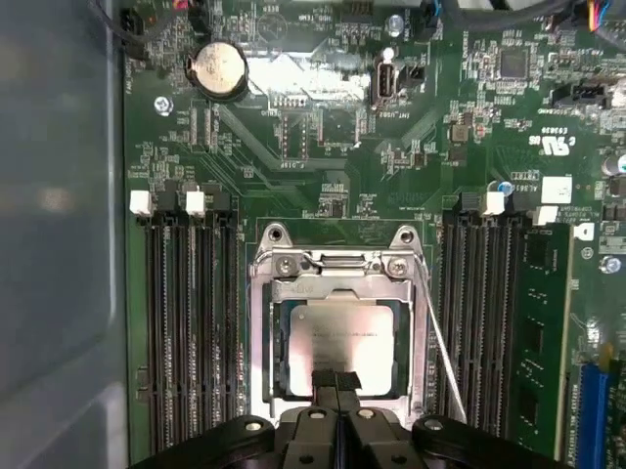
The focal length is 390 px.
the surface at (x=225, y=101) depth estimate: 16.1 centimetres.
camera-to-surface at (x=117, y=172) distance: 15.9 centimetres.
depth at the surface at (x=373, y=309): 16.2 centimetres.
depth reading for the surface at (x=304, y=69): 16.2 centimetres.
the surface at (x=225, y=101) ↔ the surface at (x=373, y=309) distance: 10.7 centimetres.
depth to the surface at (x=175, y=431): 16.9 centimetres.
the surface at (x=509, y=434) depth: 17.1 centimetres.
